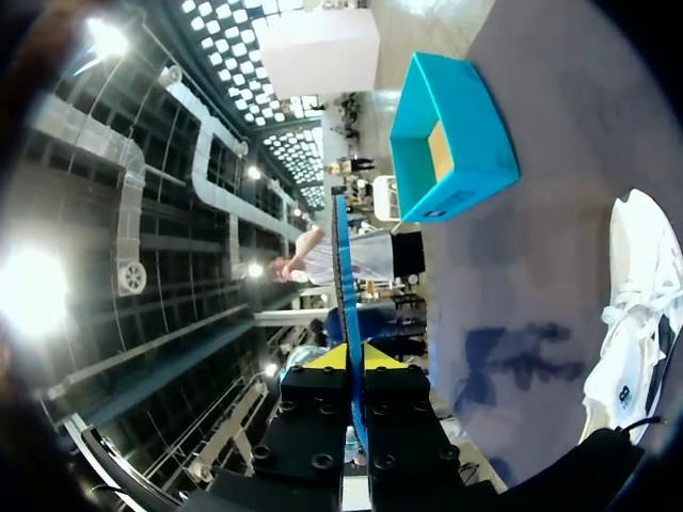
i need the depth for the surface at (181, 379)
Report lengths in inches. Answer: 125.2 in
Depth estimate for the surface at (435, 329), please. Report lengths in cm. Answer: 79.4 cm
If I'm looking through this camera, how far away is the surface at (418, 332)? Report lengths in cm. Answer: 322.9 cm
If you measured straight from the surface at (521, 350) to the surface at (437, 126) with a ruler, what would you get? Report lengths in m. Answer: 0.632 m
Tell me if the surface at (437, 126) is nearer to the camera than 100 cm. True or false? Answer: true
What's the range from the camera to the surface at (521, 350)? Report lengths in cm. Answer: 30.9 cm
